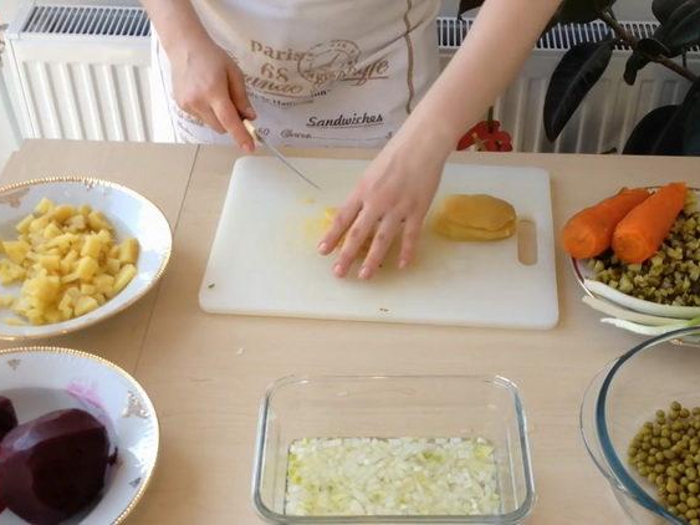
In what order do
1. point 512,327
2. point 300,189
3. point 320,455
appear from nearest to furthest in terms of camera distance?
point 320,455 < point 512,327 < point 300,189

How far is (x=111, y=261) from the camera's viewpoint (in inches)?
42.8

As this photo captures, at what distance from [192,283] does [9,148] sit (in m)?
1.27

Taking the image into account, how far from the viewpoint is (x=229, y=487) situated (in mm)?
881

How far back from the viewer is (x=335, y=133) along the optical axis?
1427 mm

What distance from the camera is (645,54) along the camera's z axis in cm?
168

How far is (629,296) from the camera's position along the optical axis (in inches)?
40.4

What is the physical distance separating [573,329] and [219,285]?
0.42 m

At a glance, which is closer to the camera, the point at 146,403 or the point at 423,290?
the point at 146,403

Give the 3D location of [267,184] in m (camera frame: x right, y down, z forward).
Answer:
(-0.11, -0.10, 1.25)

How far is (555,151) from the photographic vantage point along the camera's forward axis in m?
2.01

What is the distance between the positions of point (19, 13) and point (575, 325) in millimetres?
1380

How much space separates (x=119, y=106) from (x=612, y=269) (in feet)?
4.06

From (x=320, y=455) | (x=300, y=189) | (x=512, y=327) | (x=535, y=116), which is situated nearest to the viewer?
(x=320, y=455)

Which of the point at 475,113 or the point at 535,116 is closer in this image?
the point at 475,113

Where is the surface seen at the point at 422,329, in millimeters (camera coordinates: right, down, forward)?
(82, 76, 1048)

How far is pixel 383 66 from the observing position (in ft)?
4.54

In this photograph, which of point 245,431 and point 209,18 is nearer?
point 245,431

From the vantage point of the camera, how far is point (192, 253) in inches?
45.3

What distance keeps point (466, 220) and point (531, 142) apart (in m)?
0.93

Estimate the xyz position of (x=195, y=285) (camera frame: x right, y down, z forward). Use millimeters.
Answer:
(-183, 27, 1106)

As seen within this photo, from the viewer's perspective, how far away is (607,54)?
1680 mm

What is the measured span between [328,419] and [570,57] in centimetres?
105
